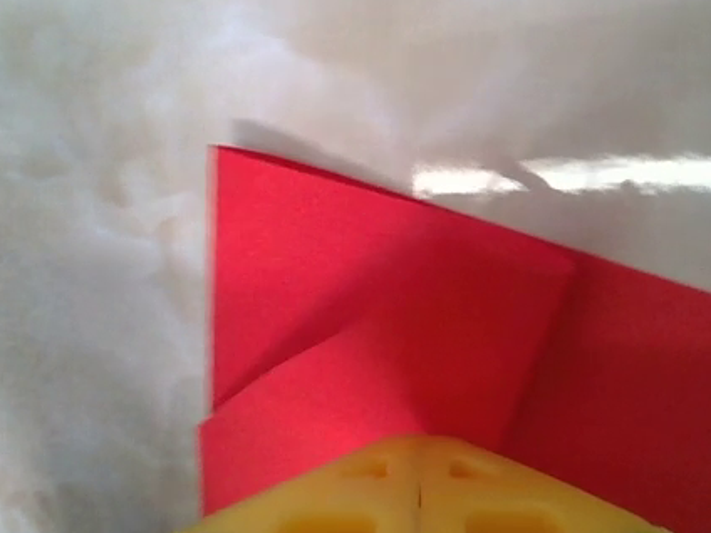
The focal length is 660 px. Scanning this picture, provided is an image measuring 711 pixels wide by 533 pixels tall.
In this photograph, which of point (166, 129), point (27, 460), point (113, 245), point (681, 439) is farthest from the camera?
point (27, 460)

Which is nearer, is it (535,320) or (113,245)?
(535,320)

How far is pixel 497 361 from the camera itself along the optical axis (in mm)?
93

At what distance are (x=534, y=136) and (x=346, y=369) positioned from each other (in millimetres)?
52

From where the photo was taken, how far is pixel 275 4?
0.109 meters

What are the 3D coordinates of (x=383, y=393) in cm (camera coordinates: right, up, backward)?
(0.5, -2.0, -10.9)

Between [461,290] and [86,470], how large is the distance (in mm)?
141

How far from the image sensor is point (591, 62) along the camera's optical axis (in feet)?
0.251

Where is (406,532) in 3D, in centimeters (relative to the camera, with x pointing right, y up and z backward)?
(0.5, -2.6, -6.7)

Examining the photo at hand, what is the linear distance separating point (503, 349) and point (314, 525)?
35 mm

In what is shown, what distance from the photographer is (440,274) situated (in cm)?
9.6

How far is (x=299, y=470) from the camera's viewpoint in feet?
0.420

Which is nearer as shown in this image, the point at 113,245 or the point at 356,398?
the point at 356,398

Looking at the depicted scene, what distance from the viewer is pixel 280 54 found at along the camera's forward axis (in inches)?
4.34

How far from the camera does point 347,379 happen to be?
0.114 m

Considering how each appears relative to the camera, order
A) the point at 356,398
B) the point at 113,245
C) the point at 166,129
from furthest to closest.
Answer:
the point at 113,245 > the point at 166,129 > the point at 356,398

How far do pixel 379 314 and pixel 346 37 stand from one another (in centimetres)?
4.4

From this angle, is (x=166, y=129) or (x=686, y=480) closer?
(x=686, y=480)

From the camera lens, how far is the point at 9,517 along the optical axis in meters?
0.237

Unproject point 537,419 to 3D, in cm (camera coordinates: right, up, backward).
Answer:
(2.5, -2.1, -9.1)

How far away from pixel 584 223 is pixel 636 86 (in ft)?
0.060

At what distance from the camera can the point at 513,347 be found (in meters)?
0.091

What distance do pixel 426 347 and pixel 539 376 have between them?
1.8cm
